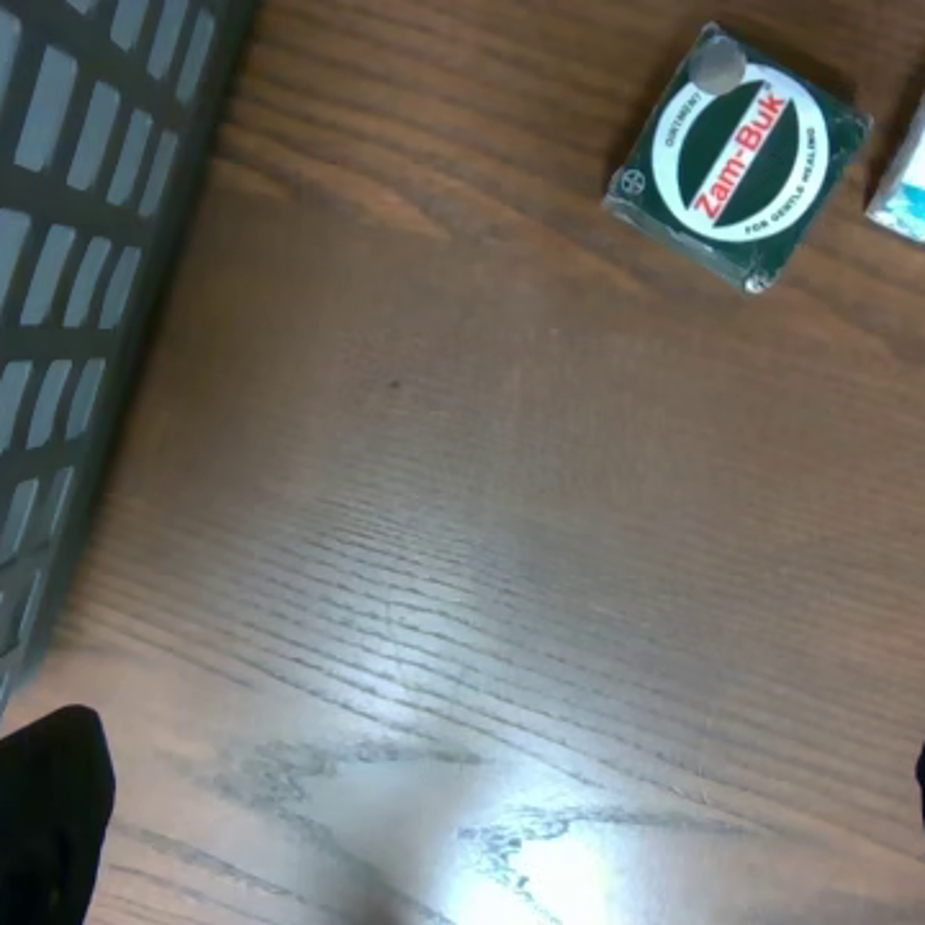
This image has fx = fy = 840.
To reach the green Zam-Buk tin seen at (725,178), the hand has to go right.
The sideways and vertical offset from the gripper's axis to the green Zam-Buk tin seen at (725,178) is 7.0 cm to the right and 3.7 cm up.
